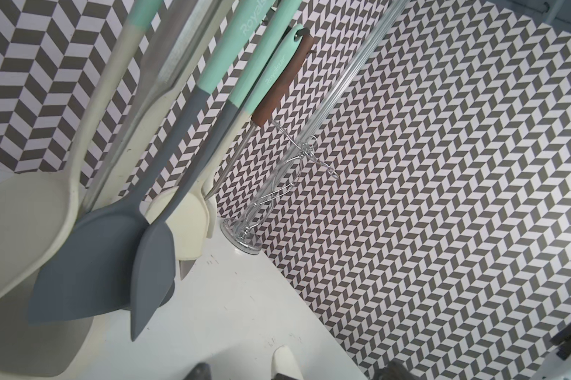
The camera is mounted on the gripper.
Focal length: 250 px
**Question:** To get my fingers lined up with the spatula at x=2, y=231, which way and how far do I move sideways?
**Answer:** Left 202 millimetres

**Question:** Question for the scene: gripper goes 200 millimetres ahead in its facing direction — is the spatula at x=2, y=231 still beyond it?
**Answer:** No

